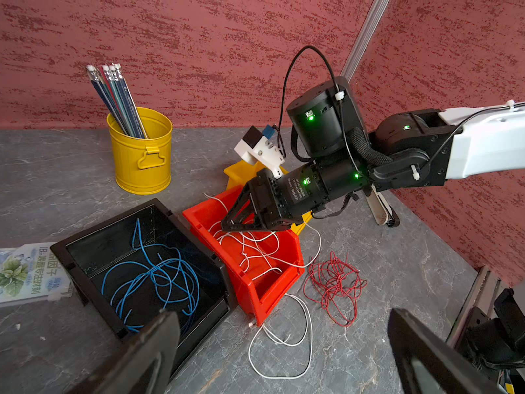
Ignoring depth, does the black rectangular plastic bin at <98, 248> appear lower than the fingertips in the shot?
no
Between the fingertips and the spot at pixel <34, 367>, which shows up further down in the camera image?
the spot at pixel <34, 367>
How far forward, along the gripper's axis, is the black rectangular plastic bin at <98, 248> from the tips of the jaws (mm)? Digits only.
157
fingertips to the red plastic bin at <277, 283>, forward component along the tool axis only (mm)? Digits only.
181
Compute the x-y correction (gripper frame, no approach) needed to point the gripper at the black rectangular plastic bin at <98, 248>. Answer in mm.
231 to the left, then 92 down
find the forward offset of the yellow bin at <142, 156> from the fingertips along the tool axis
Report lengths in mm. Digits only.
285
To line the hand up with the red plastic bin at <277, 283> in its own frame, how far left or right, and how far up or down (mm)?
8 to the left, then 176 down
